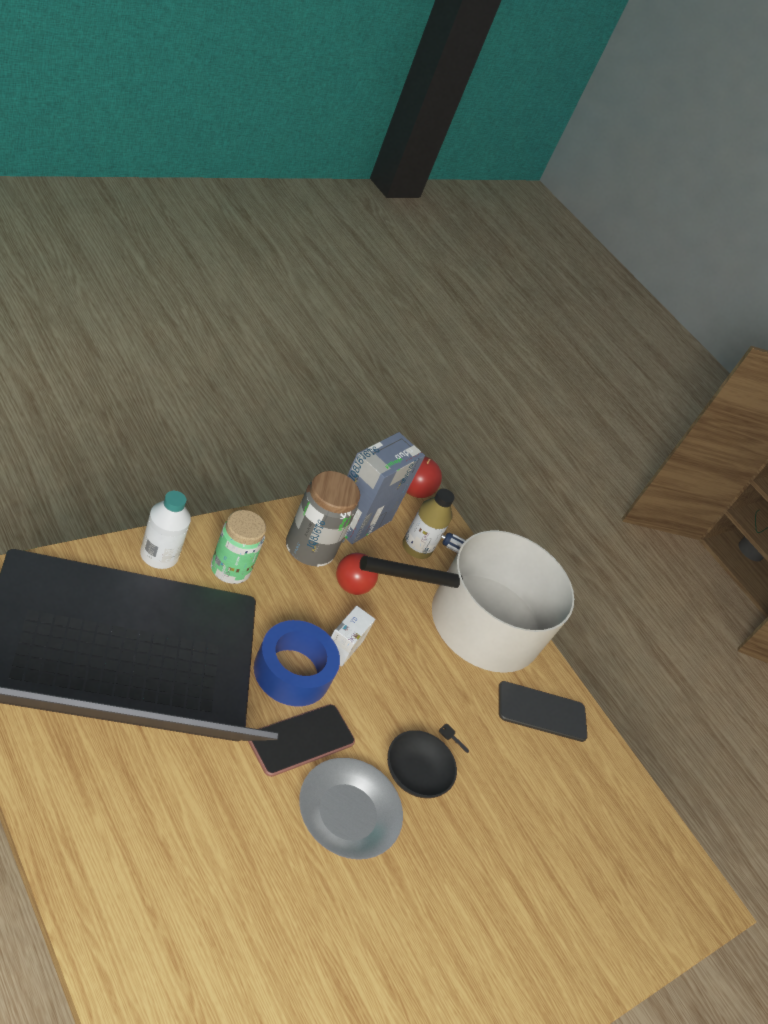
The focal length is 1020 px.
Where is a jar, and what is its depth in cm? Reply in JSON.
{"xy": [238, 546], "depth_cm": 147.9}
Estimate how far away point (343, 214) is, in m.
3.966
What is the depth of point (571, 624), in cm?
286.1
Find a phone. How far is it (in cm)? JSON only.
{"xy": [303, 740], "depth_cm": 139.2}
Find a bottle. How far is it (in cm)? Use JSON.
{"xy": [429, 525], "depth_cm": 166.1}
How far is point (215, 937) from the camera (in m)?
1.184
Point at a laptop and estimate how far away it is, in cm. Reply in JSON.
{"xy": [125, 647], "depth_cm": 139.0}
